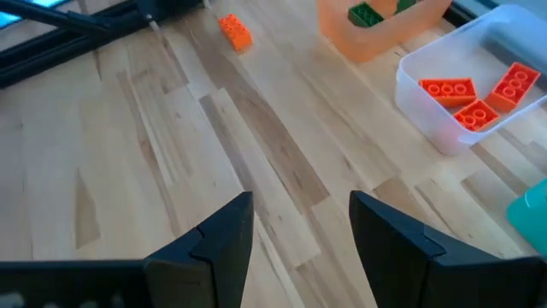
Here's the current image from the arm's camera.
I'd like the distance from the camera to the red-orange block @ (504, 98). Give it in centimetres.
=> Relative to the camera, the red-orange block @ (504, 98) sits at a depth of 33.7 centimetres.
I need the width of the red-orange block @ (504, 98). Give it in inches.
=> The span of the red-orange block @ (504, 98) from edge to edge is 1.3 inches.
